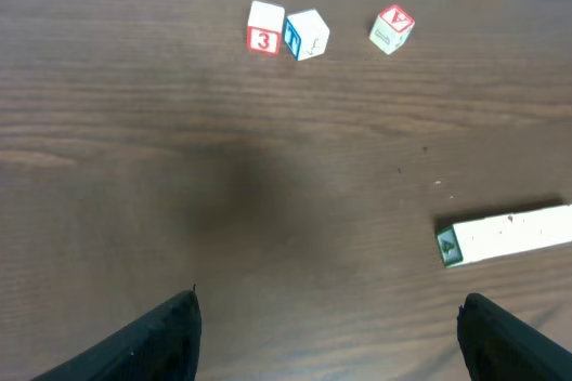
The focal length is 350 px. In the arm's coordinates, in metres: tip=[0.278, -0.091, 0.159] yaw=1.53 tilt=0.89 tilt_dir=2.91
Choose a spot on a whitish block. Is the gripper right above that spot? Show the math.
Whitish block: pixel (503, 235)
Where the gripper would land: (271, 328)
Gap right in the picture ~ 0.176 m
Gap up in the picture ~ 0.072 m
Picture right, in the arm's axes = (cos(yaw), sin(yaw)) = (cos(1.53), sin(1.53)) = (0.041, 0.999)
Picture up, in the arm's axes = (-sin(yaw), cos(yaw)) = (-0.999, 0.041)
Move = gap right * picture right + gap up * picture up = 0.176 * (0.041, 0.999) + 0.072 * (-0.999, 0.041) = (-0.065, 0.179) m
Target = tip + move = (0.278, -0.091) + (-0.065, 0.179) = (0.213, 0.088) m
Length of the move = sqrt((-0.065)**2 + 0.179**2) = 0.190 m
Lined up (within 0.02 m)? 0.190 >= 0.02, so no
